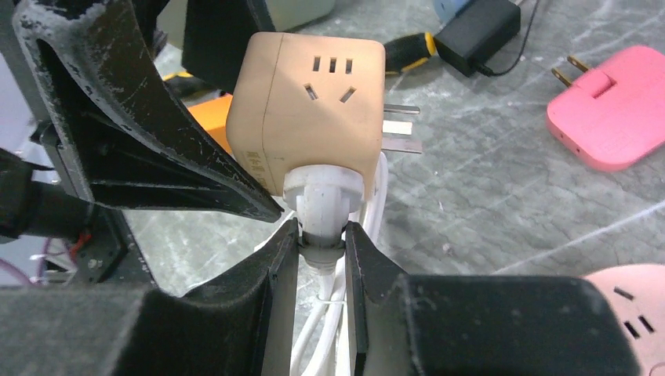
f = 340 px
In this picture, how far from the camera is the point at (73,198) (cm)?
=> 40.0 cm
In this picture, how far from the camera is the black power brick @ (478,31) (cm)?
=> 23.3 cm
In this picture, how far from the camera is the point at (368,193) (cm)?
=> 14.1 cm
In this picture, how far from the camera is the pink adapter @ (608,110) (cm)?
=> 19.4 cm
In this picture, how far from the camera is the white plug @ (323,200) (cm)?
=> 12.6 cm
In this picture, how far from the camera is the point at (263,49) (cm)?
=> 13.6 cm
